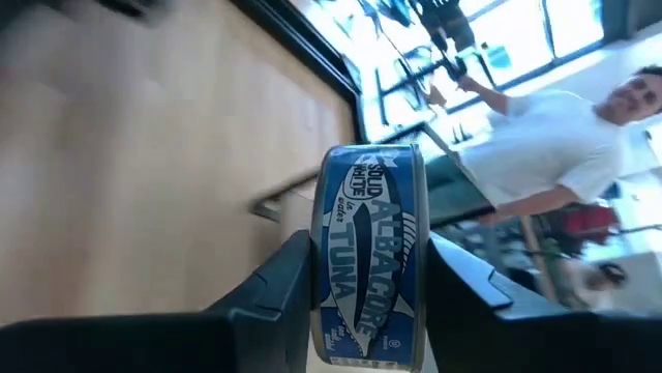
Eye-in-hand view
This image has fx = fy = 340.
Relative to the camera, the labelled side wall at x=361, y=224 sits at a depth of 3.5 inches.
Relative to the camera, the blue label at x=368, y=258 sits at a depth of 3.4 inches.
Relative to the camera, the spot at pixel x=78, y=245 sits at a depth of 7.8 inches.
Relative to the camera, the spot at pixel x=187, y=73 sits at a depth of 12.2 inches.
Relative to the camera, the spot at pixel x=635, y=22 sits at a depth of 96.7 inches.
Relative to the camera, the spot at pixel x=264, y=196 sits at a depth of 13.4 inches.
The range from the camera to the spot at pixel x=445, y=354 is 3.1 inches.
